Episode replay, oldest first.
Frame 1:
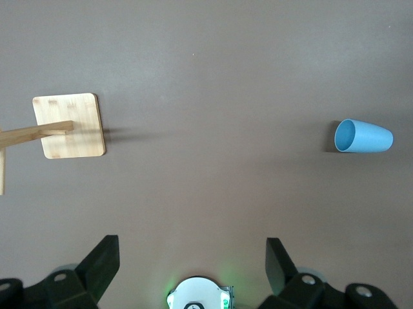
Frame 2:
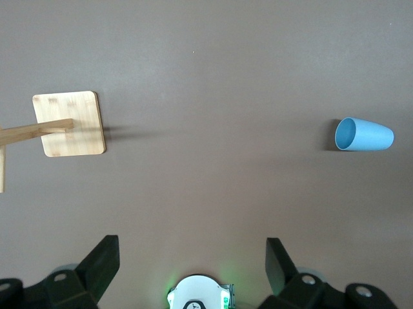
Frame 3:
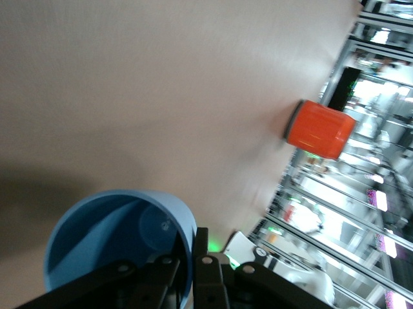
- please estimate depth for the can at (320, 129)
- 0.863 meters
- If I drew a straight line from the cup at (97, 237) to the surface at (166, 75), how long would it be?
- 0.168 meters
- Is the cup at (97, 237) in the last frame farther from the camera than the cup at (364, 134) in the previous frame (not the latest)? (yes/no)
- No
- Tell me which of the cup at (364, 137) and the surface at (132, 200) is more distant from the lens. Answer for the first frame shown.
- The surface at (132, 200)
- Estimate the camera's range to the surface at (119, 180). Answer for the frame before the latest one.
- 0.679 meters
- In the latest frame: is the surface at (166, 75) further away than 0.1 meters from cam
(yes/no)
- Yes
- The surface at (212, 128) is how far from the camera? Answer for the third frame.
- 0.405 meters
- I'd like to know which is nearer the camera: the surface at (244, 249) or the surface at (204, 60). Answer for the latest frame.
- The surface at (204, 60)
